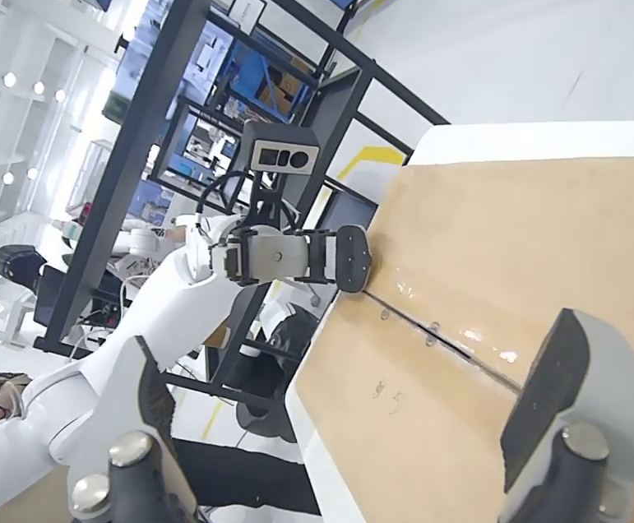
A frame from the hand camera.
> Tell me how far into the scene the spot at column 170, row 510 sits, measured from the camera.
Around 2.7 inches.
> What depth does the camera see the spot at column 246, row 243 at?
Around 13.6 inches.
> closer one? the spot at column 603, row 226 / the spot at column 265, row 290
The spot at column 603, row 226.
> For the spot at column 474, row 104 and the spot at column 78, row 258, how much farther from the camera is the first?
Around 30.6 inches.
> For this image, determine the depth of the spot at column 80, row 256.
Around 31.9 inches.
> What's the as-the-crow-flies distance from the spot at column 474, row 104 to the spot at column 603, row 226?
Around 64.0 inches.
